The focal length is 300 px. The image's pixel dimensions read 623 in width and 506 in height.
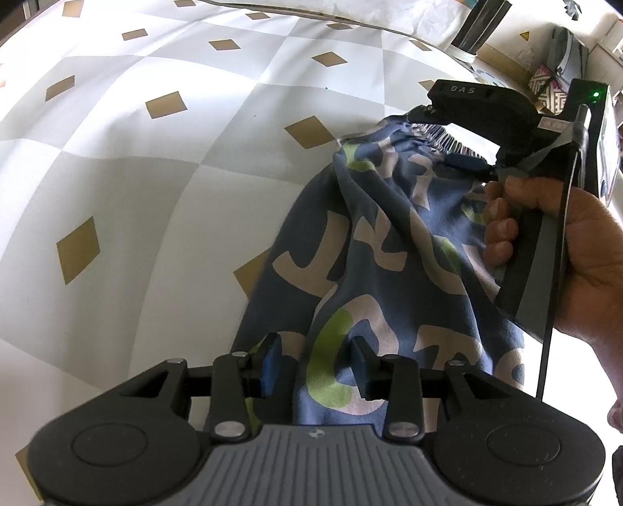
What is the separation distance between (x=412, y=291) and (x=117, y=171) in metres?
0.263

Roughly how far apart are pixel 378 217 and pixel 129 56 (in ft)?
1.334

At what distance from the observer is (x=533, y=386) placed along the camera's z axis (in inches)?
7.16

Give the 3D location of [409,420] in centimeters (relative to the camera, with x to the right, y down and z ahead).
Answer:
(2.4, 4.0, 6.0)

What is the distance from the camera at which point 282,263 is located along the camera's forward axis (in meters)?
0.187

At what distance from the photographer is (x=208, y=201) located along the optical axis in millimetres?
208

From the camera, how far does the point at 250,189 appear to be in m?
0.224

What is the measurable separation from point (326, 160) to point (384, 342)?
0.183 metres

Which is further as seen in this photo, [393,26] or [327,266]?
[393,26]

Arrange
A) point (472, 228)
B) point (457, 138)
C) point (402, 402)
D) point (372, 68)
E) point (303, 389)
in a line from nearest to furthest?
point (402, 402)
point (303, 389)
point (472, 228)
point (457, 138)
point (372, 68)

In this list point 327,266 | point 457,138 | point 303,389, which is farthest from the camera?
point 457,138

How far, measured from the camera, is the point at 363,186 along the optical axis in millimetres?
239

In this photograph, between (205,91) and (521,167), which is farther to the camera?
(205,91)

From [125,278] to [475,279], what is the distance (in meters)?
0.251

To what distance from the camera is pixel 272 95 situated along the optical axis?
0.326m

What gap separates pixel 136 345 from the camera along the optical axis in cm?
15.5

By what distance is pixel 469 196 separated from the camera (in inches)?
10.64

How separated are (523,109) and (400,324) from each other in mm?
166

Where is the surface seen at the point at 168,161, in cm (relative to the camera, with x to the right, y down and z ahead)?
(-12.2, -7.9, 22.5)

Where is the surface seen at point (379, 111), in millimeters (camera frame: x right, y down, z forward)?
(85, -180, 338)

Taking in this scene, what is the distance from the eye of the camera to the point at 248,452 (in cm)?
4.9

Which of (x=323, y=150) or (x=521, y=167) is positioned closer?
(x=521, y=167)

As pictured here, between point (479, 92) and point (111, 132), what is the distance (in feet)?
1.085
